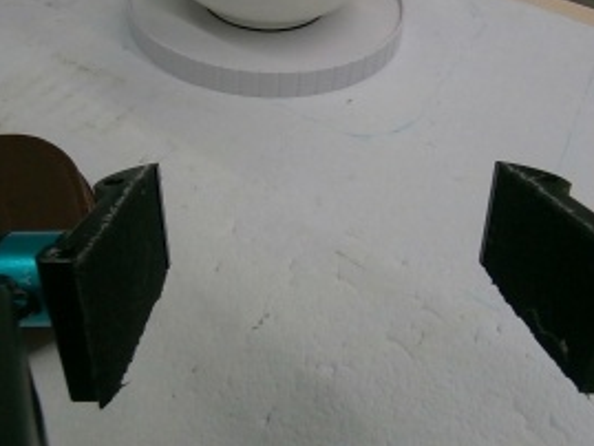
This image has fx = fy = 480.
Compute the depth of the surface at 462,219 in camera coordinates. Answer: The surface at 462,219 sits about 207 mm away.
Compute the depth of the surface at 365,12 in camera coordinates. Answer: The surface at 365,12 sits about 286 mm away.
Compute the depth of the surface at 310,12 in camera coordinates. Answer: The surface at 310,12 sits about 247 mm away.
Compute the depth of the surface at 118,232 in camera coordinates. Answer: The surface at 118,232 sits about 87 mm away.
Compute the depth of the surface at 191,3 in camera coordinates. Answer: The surface at 191,3 sits about 276 mm away.
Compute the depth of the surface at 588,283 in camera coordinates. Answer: The surface at 588,283 sits about 79 mm away.
